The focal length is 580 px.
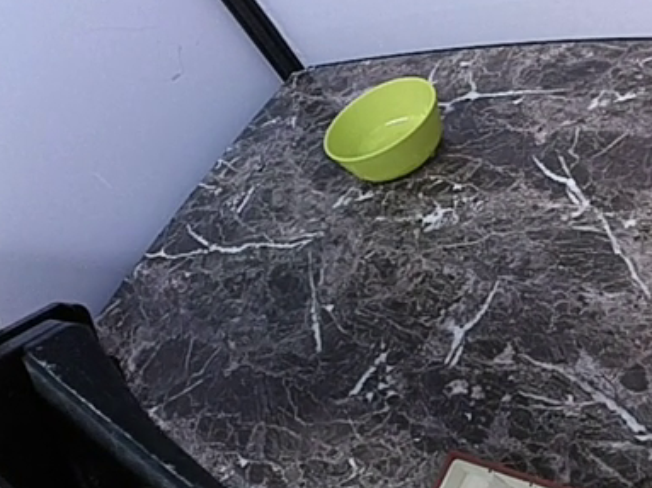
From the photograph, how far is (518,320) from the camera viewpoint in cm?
35.8

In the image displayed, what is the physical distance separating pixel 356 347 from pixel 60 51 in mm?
534

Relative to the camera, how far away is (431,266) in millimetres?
433

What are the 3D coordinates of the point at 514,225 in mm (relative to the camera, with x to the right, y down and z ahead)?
(138, -15, 413)

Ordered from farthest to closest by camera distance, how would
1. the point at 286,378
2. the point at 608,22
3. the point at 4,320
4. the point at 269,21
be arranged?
the point at 269,21
the point at 4,320
the point at 608,22
the point at 286,378

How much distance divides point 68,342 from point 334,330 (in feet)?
1.033

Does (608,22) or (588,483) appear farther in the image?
(608,22)

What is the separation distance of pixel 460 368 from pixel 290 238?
0.814 ft

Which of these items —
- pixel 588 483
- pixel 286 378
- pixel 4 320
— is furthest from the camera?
pixel 4 320

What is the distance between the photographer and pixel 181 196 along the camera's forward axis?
80.0cm

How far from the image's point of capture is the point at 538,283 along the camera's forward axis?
0.368 metres

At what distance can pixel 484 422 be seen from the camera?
32.4cm

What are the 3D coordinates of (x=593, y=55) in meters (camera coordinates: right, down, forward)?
(0.250, -0.181, 0.493)

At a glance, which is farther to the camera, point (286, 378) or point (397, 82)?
point (397, 82)

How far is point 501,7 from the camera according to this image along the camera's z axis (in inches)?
22.73

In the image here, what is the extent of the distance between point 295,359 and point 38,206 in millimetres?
417

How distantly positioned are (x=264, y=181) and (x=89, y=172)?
0.237 metres

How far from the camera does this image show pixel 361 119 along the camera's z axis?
560 millimetres

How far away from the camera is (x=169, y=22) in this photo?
0.757 meters

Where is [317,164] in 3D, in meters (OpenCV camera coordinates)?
(-0.009, -0.086, 0.623)

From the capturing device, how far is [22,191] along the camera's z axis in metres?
0.645

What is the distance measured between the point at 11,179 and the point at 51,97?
11.3cm

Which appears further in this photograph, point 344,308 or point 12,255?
point 12,255
